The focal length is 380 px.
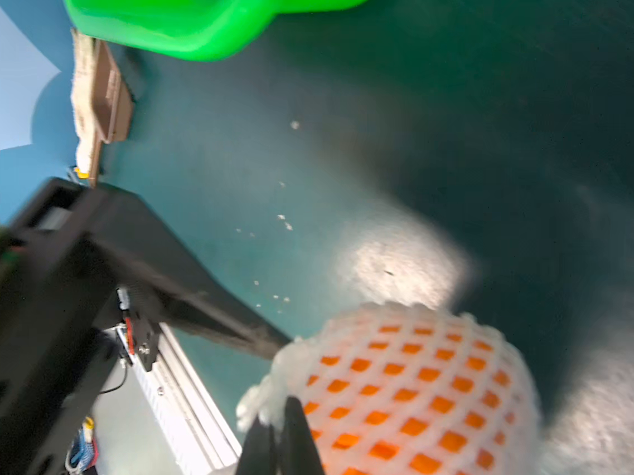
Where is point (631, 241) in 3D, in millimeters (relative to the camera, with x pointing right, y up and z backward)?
(104, -1, -141)

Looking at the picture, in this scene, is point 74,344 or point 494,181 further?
point 494,181

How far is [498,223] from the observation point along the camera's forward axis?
0.167 meters

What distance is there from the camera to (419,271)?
0.194m

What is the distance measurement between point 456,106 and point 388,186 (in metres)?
0.047

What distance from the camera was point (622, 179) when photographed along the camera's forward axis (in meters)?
0.140

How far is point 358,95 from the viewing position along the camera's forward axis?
20.3 centimetres

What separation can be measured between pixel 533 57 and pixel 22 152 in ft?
2.463

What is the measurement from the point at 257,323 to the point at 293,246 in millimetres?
124

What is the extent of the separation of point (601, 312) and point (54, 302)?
0.187 meters

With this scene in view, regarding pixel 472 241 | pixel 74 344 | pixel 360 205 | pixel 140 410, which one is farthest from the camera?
pixel 140 410

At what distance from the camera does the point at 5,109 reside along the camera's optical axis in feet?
1.780

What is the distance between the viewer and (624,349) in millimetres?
147

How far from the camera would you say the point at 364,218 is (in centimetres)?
21.1

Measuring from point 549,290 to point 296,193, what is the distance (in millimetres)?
140

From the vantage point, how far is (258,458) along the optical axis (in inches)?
2.98

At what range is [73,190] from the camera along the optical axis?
0.121 meters

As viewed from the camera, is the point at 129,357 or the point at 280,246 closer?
the point at 280,246

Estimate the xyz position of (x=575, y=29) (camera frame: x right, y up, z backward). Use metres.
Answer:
(0.089, 0.069, -0.141)

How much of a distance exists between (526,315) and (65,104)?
2.369 ft

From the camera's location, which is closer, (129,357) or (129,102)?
(129,102)

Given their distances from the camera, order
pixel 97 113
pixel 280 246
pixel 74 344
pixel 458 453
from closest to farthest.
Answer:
pixel 458 453, pixel 74 344, pixel 280 246, pixel 97 113

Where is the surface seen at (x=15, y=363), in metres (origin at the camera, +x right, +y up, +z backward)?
(-0.088, -0.034, -0.101)
